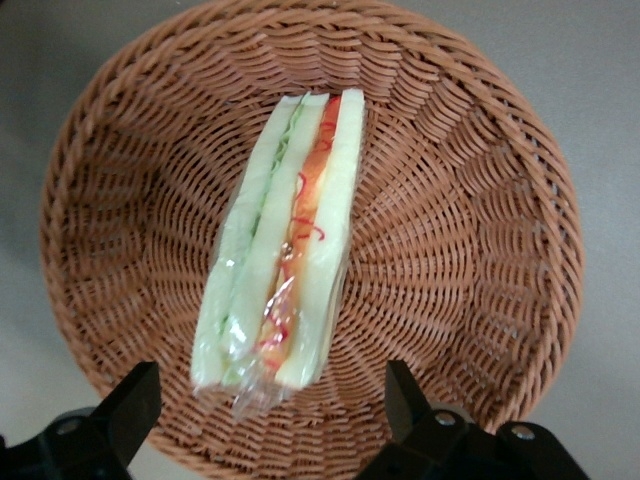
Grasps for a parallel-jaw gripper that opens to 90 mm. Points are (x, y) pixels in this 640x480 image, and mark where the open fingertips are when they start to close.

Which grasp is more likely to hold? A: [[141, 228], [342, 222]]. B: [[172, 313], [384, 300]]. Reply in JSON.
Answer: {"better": "B", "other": "slips"}

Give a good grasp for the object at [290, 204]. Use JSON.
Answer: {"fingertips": [[170, 267], [382, 292]]}

